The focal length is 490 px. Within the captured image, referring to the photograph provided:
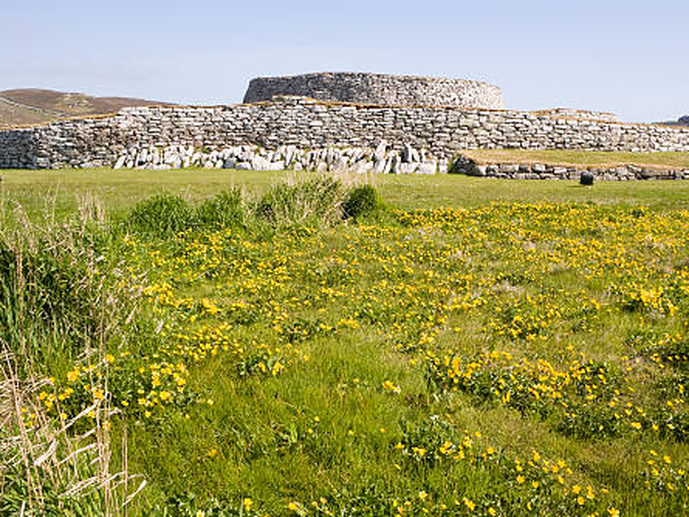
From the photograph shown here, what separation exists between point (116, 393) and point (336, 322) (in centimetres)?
302

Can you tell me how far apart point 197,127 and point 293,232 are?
2467 centimetres

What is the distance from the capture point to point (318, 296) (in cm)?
787

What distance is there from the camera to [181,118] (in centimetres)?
3293

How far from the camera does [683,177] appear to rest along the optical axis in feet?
81.2

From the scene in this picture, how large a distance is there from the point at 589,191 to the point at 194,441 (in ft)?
64.1

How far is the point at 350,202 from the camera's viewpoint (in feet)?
44.1

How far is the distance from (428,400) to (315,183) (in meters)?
9.60

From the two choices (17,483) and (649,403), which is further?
(649,403)

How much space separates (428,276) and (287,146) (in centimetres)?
2469

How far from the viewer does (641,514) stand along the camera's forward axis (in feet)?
12.0

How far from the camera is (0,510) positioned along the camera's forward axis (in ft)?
8.24

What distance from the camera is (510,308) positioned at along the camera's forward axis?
738 centimetres

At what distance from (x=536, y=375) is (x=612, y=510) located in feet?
6.56

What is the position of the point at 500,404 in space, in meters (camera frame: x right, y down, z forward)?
(1.60, 1.49, 4.99)

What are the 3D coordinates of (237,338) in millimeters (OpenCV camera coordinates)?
(-1355, 1011, 6290)

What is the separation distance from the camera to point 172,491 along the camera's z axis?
3725 millimetres

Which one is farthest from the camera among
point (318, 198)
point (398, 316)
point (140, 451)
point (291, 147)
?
point (291, 147)

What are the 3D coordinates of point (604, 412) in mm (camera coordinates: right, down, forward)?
(2618, 1548, 4896)

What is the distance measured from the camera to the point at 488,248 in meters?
10.6

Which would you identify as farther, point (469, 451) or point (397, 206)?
point (397, 206)

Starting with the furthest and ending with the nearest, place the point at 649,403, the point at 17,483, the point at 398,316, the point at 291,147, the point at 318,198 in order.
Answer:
the point at 291,147
the point at 318,198
the point at 398,316
the point at 649,403
the point at 17,483

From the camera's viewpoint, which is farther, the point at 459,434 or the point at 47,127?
the point at 47,127
